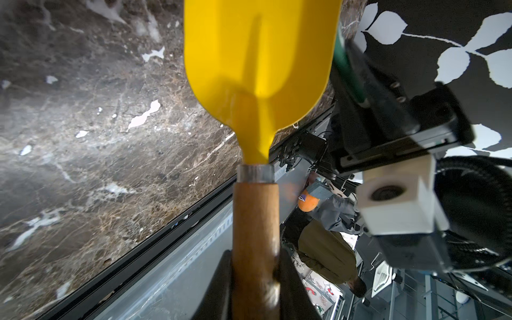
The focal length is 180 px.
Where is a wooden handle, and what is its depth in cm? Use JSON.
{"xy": [255, 295], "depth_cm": 7.0}
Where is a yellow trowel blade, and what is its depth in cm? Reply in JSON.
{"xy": [260, 47], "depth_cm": 8.8}
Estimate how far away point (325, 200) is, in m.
0.910
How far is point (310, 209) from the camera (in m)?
0.928
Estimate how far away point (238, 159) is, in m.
0.299
